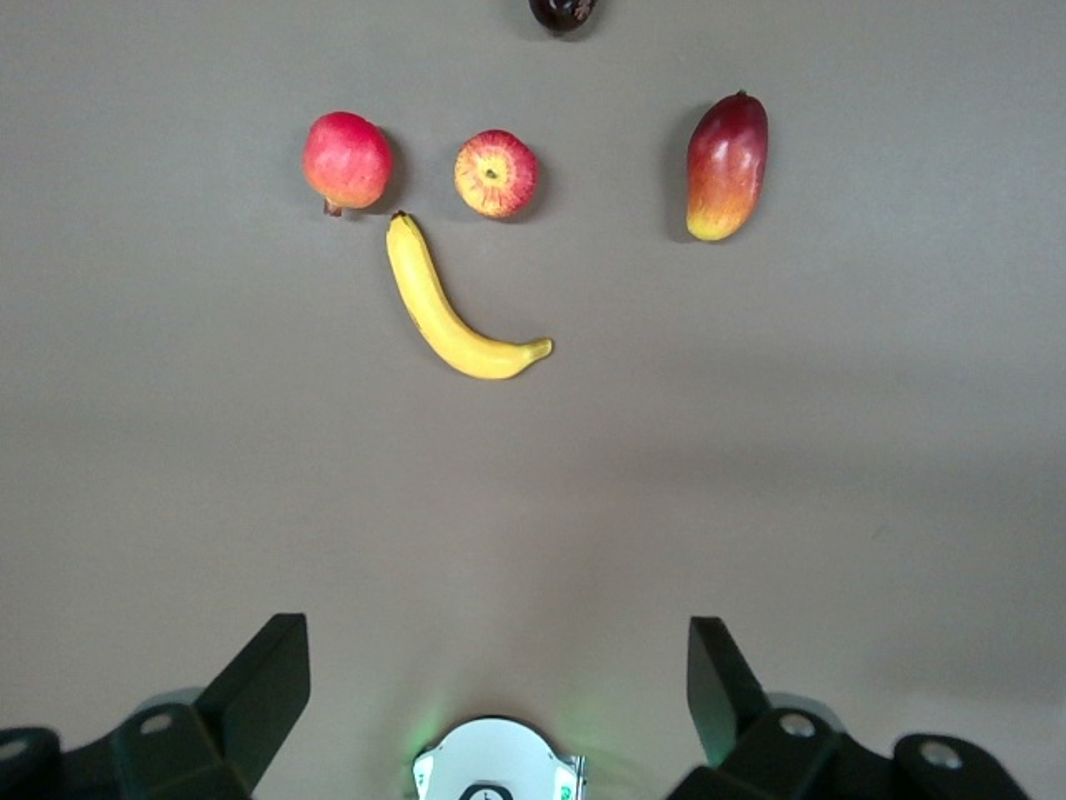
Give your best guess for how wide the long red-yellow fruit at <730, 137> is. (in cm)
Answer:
6.4cm
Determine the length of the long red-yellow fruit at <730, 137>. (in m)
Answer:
0.115m
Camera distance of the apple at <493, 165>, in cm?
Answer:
54.2cm
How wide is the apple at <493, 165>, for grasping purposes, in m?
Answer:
0.069m
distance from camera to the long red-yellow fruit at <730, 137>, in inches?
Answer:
21.2in
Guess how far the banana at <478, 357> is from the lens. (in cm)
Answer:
61.3cm
